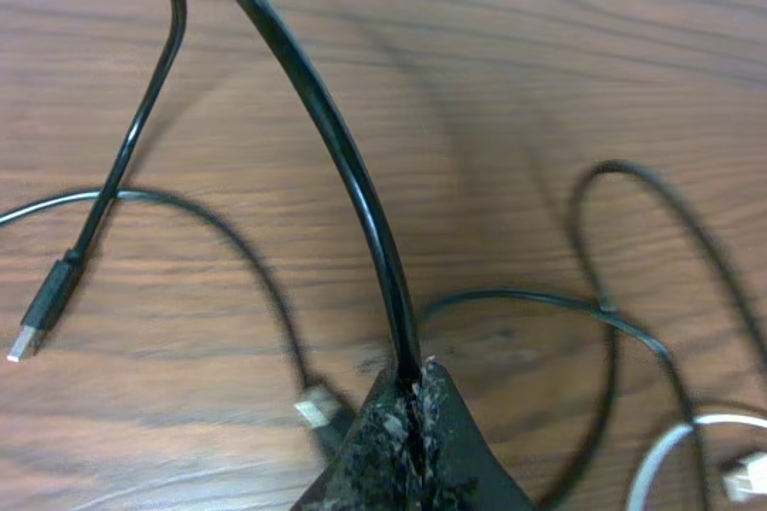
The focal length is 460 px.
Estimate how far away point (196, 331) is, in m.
0.194
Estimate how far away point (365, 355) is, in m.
0.201
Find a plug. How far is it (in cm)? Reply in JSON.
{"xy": [50, 300], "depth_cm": 18.5}
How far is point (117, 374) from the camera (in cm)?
18.6
